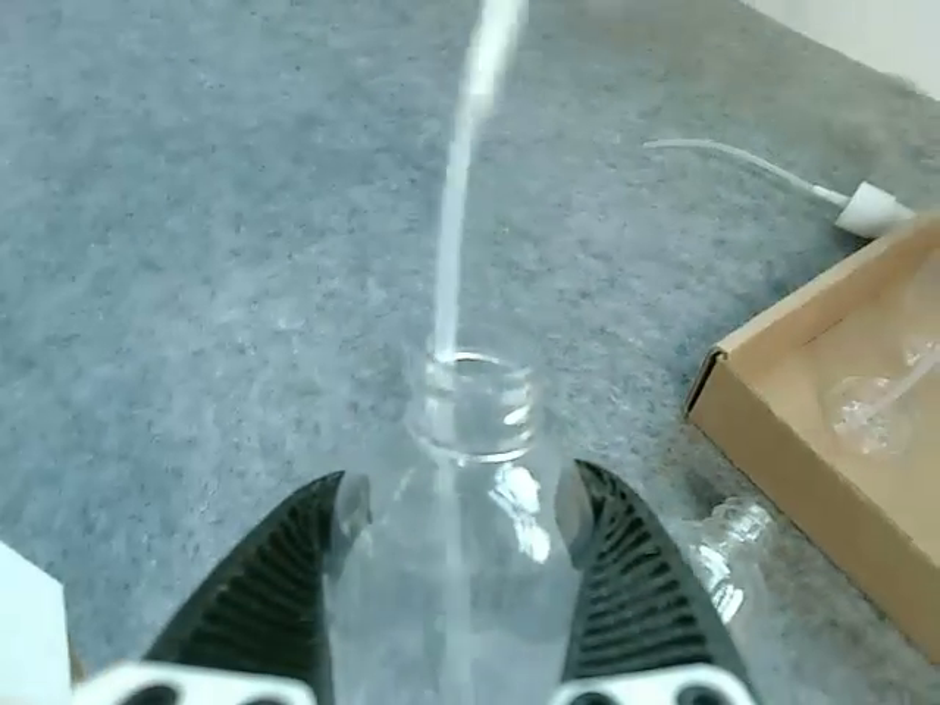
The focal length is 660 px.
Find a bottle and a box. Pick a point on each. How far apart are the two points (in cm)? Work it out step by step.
Bottle: at (461, 517), depth ≈ 11.7 cm
Box: at (761, 400), depth ≈ 21.3 cm
Gap in the image plane ≈ 9.3 cm
Depth gap = 21.3 - 11.7 = 9.6 cm
Total distance = √(gap in the image plane² + depth gap²) = √(9.3² + 9.6²) = 13.4 cm
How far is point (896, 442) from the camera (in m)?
0.25
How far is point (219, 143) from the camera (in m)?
0.35
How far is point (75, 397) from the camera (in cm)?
25.2
